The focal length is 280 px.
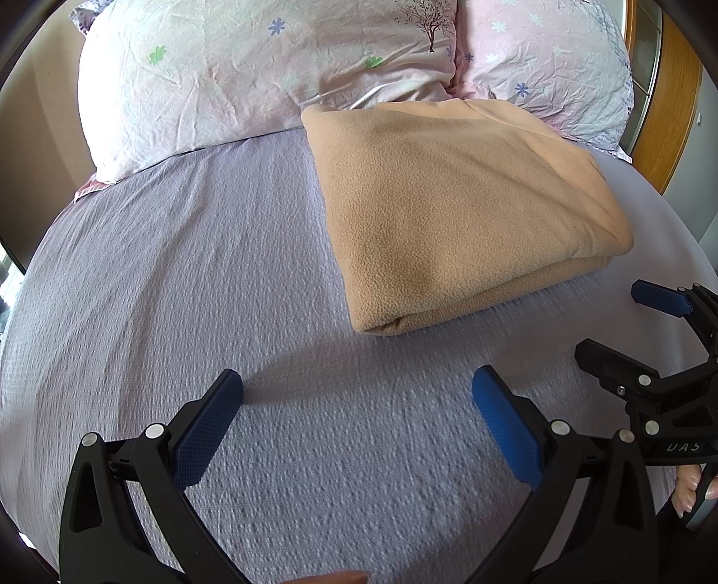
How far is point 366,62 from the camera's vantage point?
0.237 metres

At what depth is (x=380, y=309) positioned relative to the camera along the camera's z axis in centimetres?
11.3

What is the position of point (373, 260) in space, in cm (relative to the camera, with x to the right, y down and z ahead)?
(0.7, -1.4, 12.0)

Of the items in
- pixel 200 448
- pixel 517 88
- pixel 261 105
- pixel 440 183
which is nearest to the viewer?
pixel 200 448

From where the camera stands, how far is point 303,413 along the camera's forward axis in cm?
10.8

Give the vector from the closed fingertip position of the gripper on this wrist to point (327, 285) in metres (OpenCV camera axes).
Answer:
(-0.015, -0.039, 0.018)

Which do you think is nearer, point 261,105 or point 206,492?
point 206,492

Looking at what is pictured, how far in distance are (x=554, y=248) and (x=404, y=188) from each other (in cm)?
9.6

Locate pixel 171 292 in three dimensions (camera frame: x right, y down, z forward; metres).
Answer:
(-0.116, 0.000, 0.147)

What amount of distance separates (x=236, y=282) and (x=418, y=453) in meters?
0.129

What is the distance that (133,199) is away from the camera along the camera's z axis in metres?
0.222

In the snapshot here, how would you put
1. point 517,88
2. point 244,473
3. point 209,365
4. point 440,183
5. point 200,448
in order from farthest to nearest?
1. point 517,88
2. point 440,183
3. point 209,365
4. point 244,473
5. point 200,448

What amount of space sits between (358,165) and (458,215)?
0.061 metres

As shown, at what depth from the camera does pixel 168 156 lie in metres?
0.256

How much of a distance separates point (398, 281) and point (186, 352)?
0.112 metres

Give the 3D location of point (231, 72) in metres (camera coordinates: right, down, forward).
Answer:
(-0.130, -0.231, 0.200)

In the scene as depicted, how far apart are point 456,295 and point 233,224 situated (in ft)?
0.512

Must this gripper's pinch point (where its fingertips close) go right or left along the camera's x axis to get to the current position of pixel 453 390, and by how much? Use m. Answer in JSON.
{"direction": "right", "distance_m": 0.043}

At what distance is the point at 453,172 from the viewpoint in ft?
0.481

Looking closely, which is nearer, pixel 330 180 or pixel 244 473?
pixel 244 473

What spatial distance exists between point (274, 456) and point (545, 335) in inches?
5.80

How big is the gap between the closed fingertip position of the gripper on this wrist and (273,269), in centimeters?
7.2

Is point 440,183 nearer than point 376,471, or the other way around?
point 376,471

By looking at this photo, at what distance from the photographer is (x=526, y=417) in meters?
0.069

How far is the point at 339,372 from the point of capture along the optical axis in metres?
0.119

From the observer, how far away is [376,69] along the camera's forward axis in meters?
0.248

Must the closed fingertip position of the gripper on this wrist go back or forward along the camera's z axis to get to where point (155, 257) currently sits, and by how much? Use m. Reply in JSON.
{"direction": "forward", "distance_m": 0.035}
